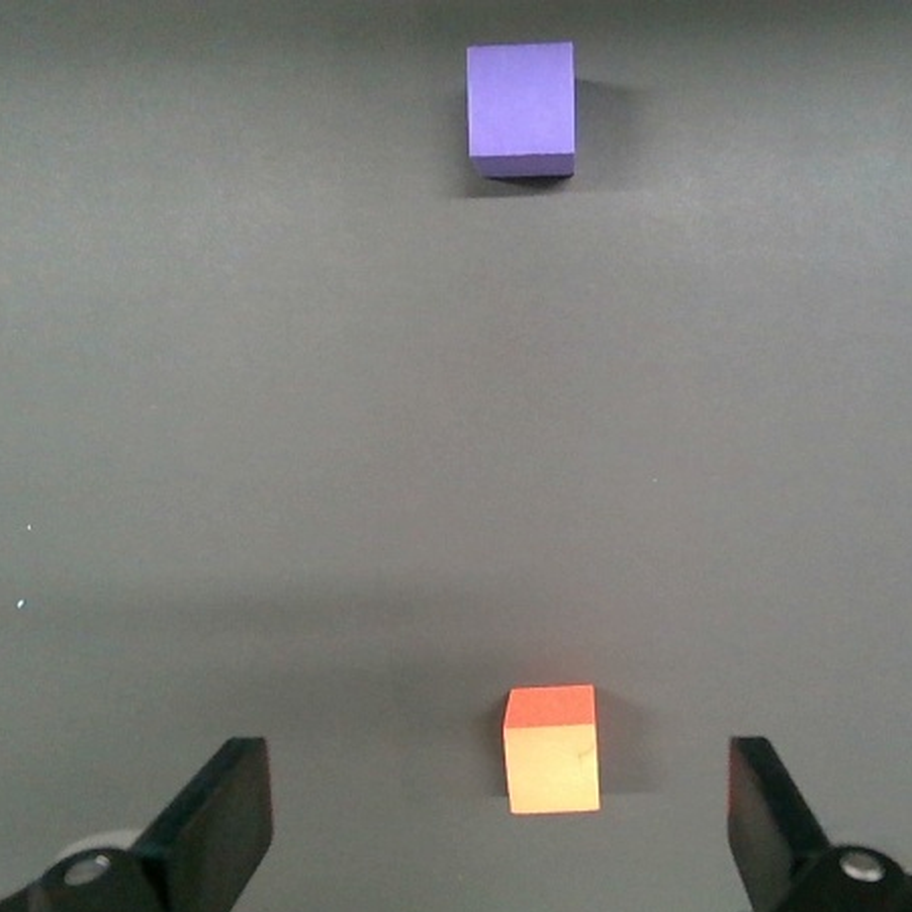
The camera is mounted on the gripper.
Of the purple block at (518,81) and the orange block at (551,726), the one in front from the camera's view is the purple block.
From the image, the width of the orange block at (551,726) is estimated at 0.058 m.
